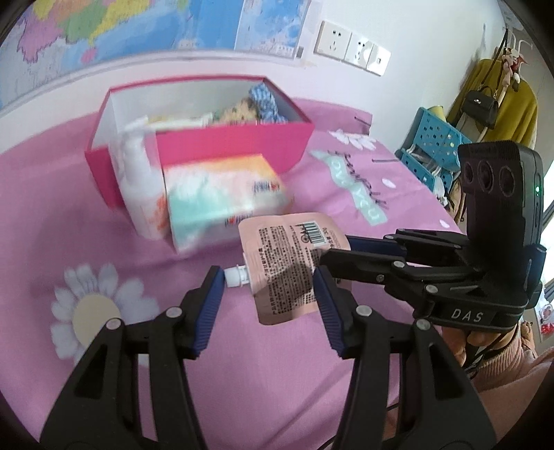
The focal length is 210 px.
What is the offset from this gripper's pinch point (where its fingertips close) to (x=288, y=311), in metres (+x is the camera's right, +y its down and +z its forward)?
(0.012, 0.021, -0.013)

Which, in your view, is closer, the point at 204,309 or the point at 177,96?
the point at 204,309

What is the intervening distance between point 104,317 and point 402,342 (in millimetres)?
227

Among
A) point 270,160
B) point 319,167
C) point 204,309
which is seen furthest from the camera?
point 319,167

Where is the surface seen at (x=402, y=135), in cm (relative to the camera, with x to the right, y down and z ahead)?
(55.6, -34.2, 70.8)

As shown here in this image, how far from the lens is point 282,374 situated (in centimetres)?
15.1

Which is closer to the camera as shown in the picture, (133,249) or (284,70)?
(133,249)

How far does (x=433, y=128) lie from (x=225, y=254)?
876 mm

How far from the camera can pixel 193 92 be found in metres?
0.304

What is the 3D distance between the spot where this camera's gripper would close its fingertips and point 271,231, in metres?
0.026

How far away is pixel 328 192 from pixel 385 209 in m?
0.110

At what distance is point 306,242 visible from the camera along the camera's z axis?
0.130 meters

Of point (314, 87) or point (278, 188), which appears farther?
point (314, 87)

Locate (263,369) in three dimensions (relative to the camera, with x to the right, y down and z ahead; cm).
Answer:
(-0.4, 13.3, 15.2)

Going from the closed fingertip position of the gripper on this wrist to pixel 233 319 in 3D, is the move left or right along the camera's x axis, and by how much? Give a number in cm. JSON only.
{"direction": "left", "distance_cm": 3.2}

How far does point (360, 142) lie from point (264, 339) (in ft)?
1.627

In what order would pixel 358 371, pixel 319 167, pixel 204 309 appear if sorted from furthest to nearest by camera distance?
pixel 319 167 → pixel 204 309 → pixel 358 371

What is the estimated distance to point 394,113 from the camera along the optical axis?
594 mm

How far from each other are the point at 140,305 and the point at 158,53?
15.10 inches

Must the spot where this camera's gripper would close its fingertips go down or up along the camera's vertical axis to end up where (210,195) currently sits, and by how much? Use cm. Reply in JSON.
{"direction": "up", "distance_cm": 5.5}

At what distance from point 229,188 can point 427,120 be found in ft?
2.816

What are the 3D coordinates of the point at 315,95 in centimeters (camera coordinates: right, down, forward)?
(11.6, -29.8, 45.2)

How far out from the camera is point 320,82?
425 millimetres

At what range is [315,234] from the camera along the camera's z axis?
135mm

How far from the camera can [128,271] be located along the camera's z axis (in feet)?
0.582

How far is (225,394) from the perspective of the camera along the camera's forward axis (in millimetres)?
130

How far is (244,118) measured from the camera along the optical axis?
0.272 metres
